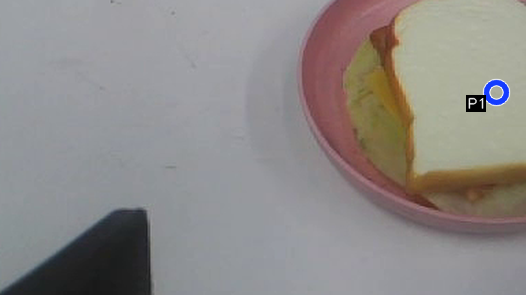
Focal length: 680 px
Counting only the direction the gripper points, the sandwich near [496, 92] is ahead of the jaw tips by 10.0 in.
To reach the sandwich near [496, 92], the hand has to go right.
